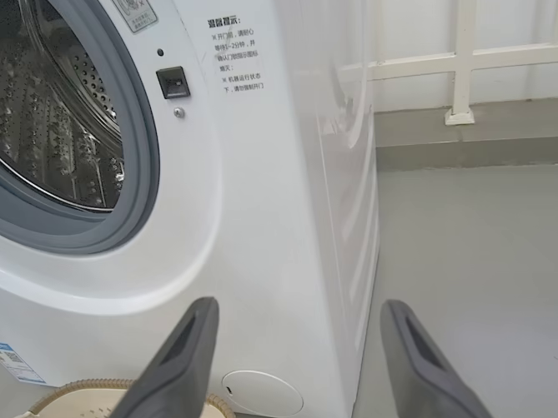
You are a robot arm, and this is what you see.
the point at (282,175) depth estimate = 30.8 cm
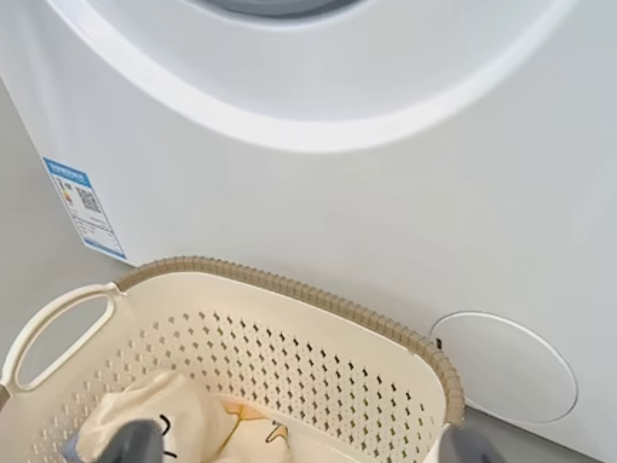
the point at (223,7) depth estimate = 44.2 cm
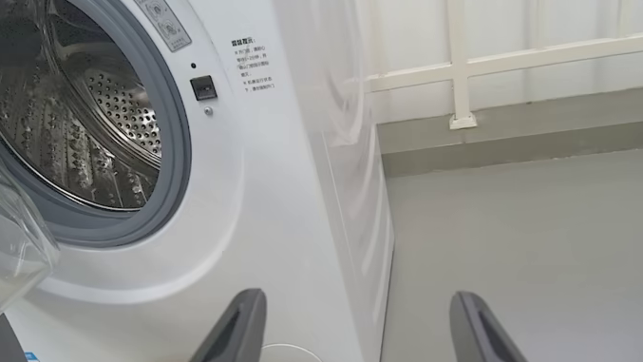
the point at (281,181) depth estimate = 46.9 cm
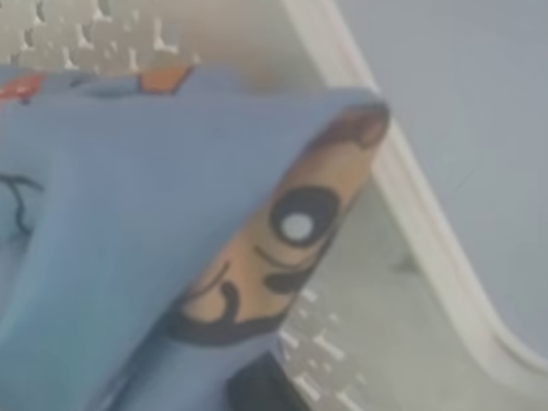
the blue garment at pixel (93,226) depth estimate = 5.5 cm
